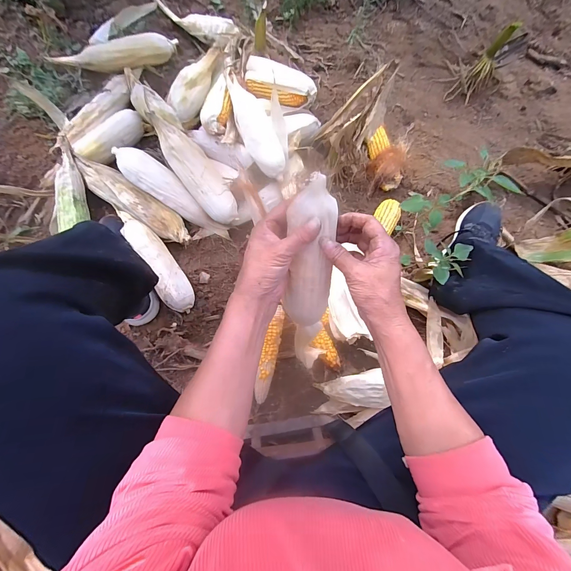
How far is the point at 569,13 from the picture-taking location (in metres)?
0.866

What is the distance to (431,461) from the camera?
0.289m

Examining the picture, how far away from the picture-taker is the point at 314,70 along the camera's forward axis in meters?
0.842

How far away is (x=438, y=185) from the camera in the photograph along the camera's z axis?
758mm

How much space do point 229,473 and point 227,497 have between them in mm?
20

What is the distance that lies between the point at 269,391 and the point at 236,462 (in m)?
0.368

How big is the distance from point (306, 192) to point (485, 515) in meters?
0.329

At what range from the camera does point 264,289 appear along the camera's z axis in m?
0.325

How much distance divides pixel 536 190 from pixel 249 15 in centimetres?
90.7

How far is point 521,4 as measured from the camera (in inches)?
34.58

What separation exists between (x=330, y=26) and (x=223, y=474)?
112.1 centimetres

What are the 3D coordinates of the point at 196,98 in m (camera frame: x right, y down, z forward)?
(-0.215, -0.453, 0.714)

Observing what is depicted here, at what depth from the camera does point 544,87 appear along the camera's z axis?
33.22 inches

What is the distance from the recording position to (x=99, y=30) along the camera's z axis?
73.8 centimetres

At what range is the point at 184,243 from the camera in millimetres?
644

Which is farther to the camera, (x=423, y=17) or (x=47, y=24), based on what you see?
(x=423, y=17)

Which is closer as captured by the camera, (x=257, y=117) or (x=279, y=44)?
(x=257, y=117)

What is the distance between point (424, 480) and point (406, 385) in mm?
96

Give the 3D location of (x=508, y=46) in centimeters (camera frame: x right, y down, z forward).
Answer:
(65.1, -69.8, 86.0)

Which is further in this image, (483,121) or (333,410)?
(483,121)

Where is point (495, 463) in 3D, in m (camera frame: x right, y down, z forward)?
(0.197, 0.168, 0.277)

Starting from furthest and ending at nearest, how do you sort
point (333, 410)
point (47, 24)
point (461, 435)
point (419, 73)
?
1. point (419, 73)
2. point (47, 24)
3. point (333, 410)
4. point (461, 435)

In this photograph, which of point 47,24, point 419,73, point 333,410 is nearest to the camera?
point 333,410
